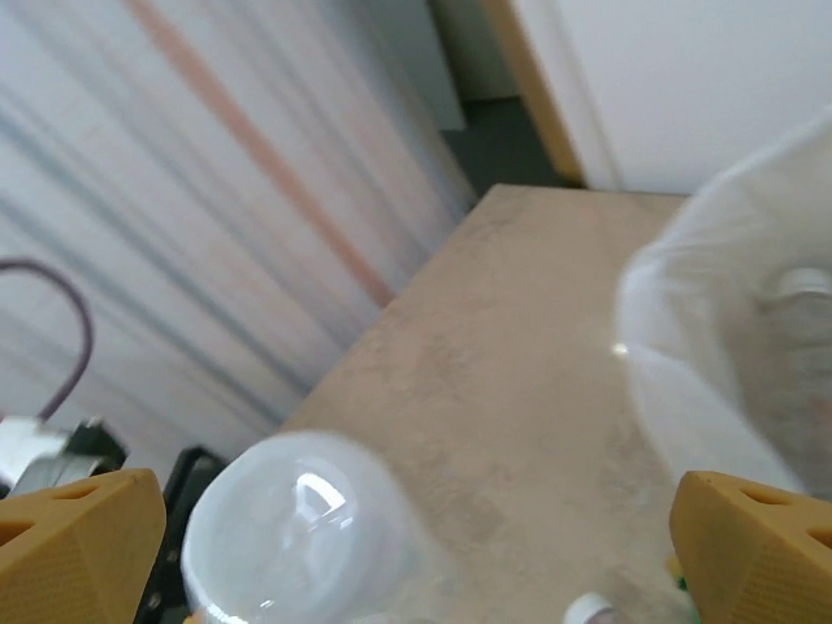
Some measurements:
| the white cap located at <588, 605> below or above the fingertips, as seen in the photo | Below. |
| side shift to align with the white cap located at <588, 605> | 13.2 cm right. |
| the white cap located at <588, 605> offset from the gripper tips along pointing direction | 18.0 cm. |
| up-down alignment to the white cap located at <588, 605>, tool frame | 30.7 cm down. |
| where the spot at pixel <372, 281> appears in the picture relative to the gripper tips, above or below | Above. |
